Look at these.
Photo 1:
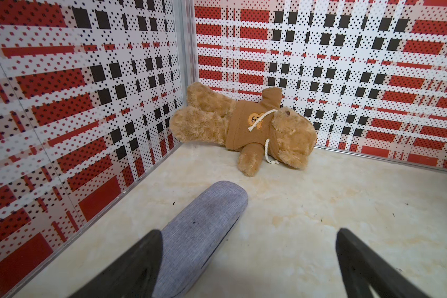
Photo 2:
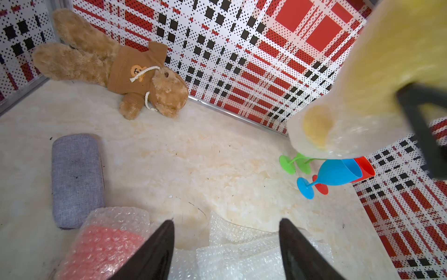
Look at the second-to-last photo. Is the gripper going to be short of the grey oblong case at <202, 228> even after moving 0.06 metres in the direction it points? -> Yes.
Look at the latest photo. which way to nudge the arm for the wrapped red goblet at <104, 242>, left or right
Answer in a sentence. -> To reach the wrapped red goblet at <104, 242>, the hand has to go left.
